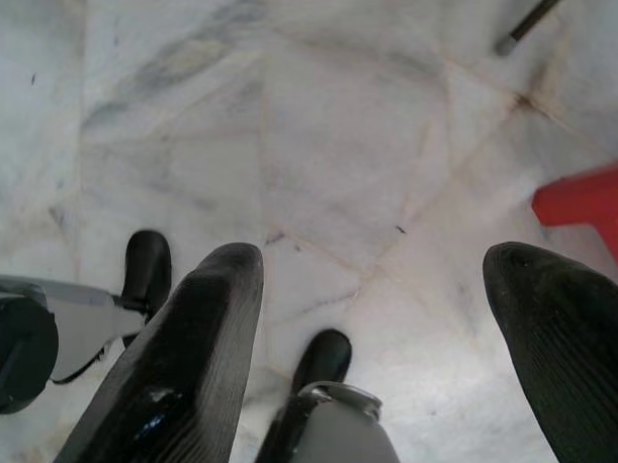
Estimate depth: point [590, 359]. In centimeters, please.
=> Around 6.2 cm.
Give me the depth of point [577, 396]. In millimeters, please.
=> Around 66 mm.
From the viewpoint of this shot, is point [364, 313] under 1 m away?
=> Yes.
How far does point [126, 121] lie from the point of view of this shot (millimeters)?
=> Around 676 mm.
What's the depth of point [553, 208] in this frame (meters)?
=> Around 0.603 m.
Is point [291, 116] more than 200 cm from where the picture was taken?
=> No.
